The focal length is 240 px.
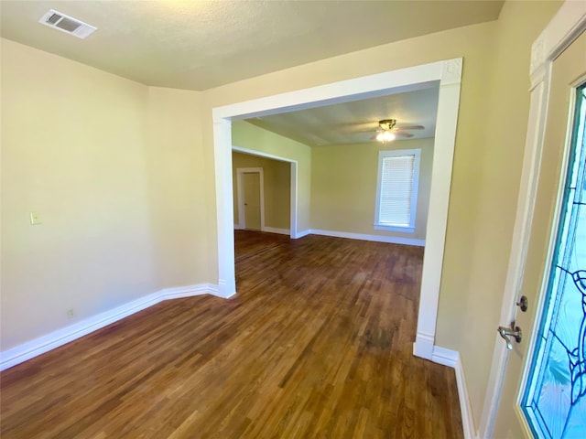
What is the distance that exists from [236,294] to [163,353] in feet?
3.99

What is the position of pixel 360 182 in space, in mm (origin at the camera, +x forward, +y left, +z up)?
(6453, -1829, 1008)

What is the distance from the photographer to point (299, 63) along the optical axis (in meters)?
2.22

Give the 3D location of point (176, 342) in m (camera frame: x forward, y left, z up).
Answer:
(2.29, 1.13, -1.19)

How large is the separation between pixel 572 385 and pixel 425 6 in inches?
77.6

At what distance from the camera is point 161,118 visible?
2846 mm

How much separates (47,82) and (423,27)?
3.08m

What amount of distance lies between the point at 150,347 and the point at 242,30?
2.80m

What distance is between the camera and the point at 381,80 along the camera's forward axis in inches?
75.7

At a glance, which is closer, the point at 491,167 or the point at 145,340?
the point at 491,167

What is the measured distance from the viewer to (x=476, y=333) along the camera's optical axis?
5.01 ft

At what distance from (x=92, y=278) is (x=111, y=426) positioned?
5.04 ft

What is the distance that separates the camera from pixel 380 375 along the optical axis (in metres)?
1.88

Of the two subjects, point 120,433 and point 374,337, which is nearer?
point 120,433

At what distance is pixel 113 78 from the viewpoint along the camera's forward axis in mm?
2471

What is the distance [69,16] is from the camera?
1.59 meters

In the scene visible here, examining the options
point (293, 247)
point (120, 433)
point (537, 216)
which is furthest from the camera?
point (293, 247)

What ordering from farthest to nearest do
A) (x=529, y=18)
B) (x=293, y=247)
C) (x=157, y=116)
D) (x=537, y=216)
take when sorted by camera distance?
(x=293, y=247) > (x=157, y=116) > (x=529, y=18) > (x=537, y=216)

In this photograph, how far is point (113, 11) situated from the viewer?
60.9 inches

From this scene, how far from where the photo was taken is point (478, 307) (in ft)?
5.03

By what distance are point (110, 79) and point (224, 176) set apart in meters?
1.47

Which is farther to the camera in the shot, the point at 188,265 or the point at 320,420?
the point at 188,265

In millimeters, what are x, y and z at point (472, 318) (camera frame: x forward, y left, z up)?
(1640, -1242, -686)
